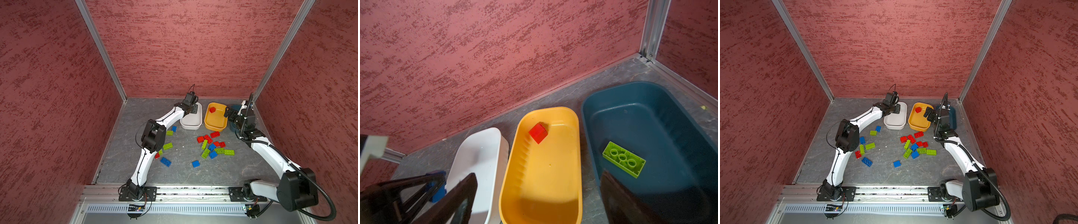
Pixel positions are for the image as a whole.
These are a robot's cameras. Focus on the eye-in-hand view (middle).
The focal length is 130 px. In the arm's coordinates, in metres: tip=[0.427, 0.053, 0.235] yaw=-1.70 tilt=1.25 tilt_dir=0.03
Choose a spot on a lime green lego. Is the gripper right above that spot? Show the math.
Lime green lego: pixel (624, 159)
Going straight down, the gripper lands at: (578, 207)
Error right in the image ≈ 0.097 m
Error up in the image ≈ 0.071 m
Image right, in the arm's axes = (cos(yaw), sin(yaw)) = (cos(-1.70), sin(-1.70)) = (-0.129, -0.992)
Image up, in the arm's axes = (-sin(yaw), cos(yaw)) = (0.992, -0.129)
Move = error right · image right + error up · image up = 0.097 · (-0.129, -0.992) + 0.071 · (0.992, -0.129) = (0.058, -0.105) m
Target = tip + move = (0.427, 0.053) + (0.058, -0.105) = (0.485, -0.052) m
Length of the move = √(0.058² + (-0.105)²) = 0.120 m
Lined up (within 0.02 m)? 0.120 ≥ 0.02, so no
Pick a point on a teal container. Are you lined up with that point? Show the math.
Teal container: pixel (650, 126)
Going straight down, the gripper lands at: (578, 207)
Error right in the image ≈ 0.174 m
Error up in the image ≈ 0.129 m
Image right, in the arm's axes = (cos(yaw), sin(yaw)) = (cos(-1.70), sin(-1.70)) = (-0.129, -0.992)
Image up, in the arm's axes = (-sin(yaw), cos(yaw)) = (0.992, -0.129)
Move = error right · image right + error up · image up = 0.174 · (-0.129, -0.992) + 0.129 · (0.992, -0.129) = (0.106, -0.189) m
Target = tip + move = (0.427, 0.053) + (0.106, -0.189) = (0.533, -0.136) m
Length of the move = √(0.106² + (-0.189)²) = 0.217 m
Lined up (within 0.02 m)? 0.217 ≥ 0.02, so no
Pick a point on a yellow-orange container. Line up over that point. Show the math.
Yellow-orange container: pixel (544, 174)
Going straight down, the gripper lands at: (578, 207)
Error right in the image ≈ -0.079 m
Error up in the image ≈ 0.070 m
Image right, in the arm's axes = (cos(yaw), sin(yaw)) = (cos(-1.70), sin(-1.70)) = (-0.129, -0.992)
Image up, in the arm's axes = (-sin(yaw), cos(yaw)) = (0.992, -0.129)
Move = error right · image right + error up · image up = -0.079 · (-0.129, -0.992) + 0.070 · (0.992, -0.129) = (0.080, 0.069) m
Target = tip + move = (0.427, 0.053) + (0.080, 0.069) = (0.507, 0.122) m
Length of the move = √(0.080² + 0.069²) = 0.106 m
Lined up to begin with (within 0.02 m)? 0.106 ≥ 0.02, so no
